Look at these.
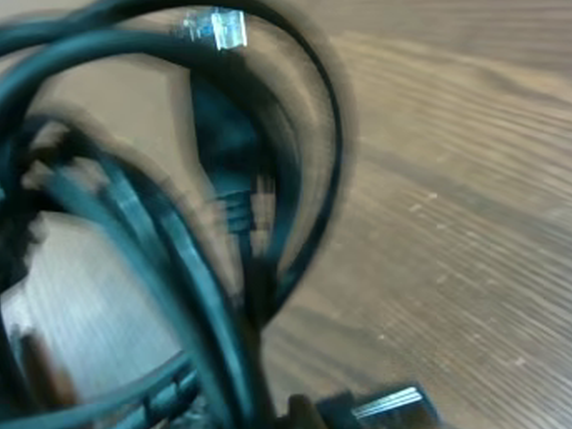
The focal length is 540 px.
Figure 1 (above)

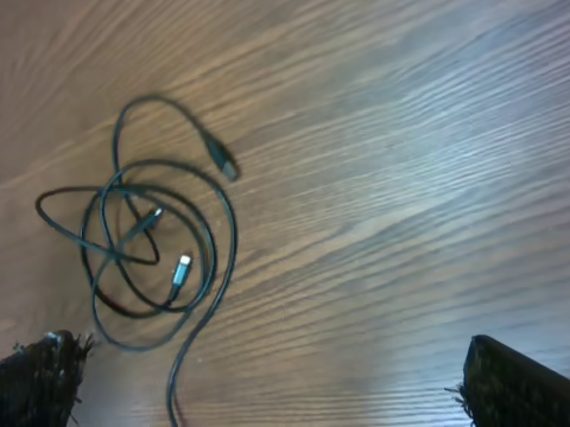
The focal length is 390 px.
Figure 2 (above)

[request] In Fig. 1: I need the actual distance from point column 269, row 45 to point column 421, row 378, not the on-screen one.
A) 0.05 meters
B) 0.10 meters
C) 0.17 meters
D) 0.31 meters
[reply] D) 0.31 meters
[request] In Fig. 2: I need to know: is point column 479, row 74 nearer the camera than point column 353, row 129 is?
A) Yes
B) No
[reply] A) Yes
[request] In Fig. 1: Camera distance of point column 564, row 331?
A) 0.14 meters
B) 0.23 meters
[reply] B) 0.23 meters
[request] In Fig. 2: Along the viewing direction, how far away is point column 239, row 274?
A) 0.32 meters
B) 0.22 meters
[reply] A) 0.32 meters
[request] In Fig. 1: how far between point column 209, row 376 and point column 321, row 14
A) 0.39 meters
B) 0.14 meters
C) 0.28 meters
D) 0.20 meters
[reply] A) 0.39 meters
